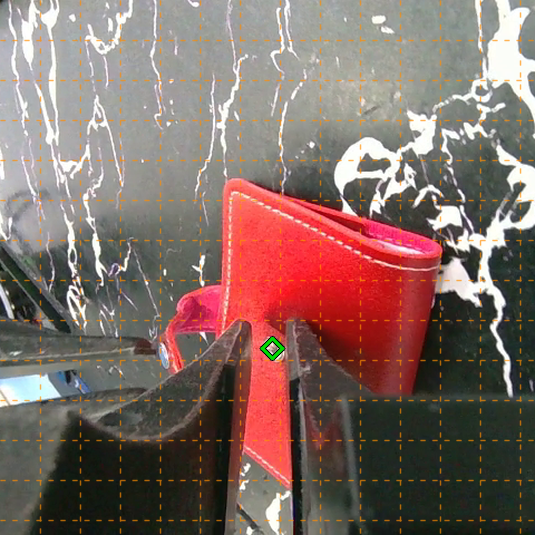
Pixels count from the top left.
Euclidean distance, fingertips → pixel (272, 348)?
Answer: 1.0 cm.
